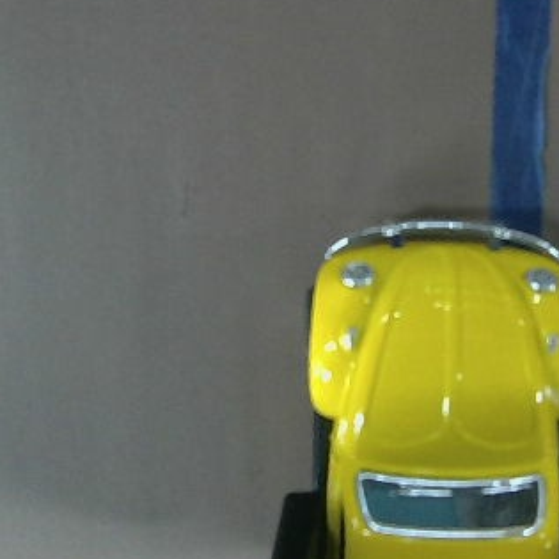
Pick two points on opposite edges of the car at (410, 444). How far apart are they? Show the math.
Real span ≈ 3.6 cm
Edges: (327, 444), (558, 444)
Span in pixels = 558 − 327 = 231 px
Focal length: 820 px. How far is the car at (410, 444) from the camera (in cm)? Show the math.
Depth = focal length × real span ÷ span in pixels = 820 × 3.6 ÷ 231 = 12.8 cm
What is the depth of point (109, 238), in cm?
15.6
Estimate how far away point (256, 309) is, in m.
0.159
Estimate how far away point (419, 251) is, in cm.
13.5
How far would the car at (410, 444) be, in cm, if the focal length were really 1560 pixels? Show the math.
Depth = focal length × real span ÷ span in pixels = 1560 × 3.6 ÷ 231 = 24.3 cm
